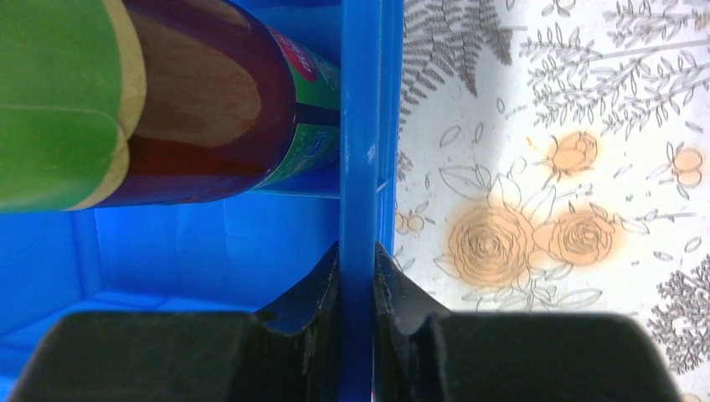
measured depth of pixel <551, 69> (millimeters): 159
straight-line distance pixel <563, 358> to pixel <326, 201> (millimeters): 161
pixel <290, 88> depth estimate (millimeters): 101
pixel <206, 235> distance from viewpoint (millimeters): 206
